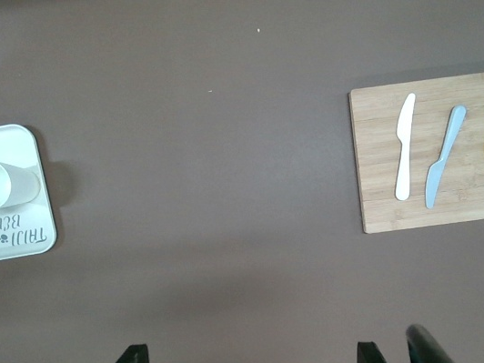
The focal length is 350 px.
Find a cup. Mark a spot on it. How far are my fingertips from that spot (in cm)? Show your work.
Where the fingertips would meet: pixel (252, 348), depth ≈ 16.4 cm
Cup: pixel (10, 186), depth ≈ 52.4 cm
Ahead = object depth − fingertip depth = 52.4 − 16.4 = 36.0 cm
Right of the fingertips ≈ -38.8 cm
Down from the fingertips ≈ -11.0 cm
Straight-line distance = √(ahead² + right² + down²) = √(36.0² + (-38.8)² + (-11.0)²) = 54.1 cm
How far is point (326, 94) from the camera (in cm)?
58.6
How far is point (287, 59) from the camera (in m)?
0.581
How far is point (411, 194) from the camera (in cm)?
58.7
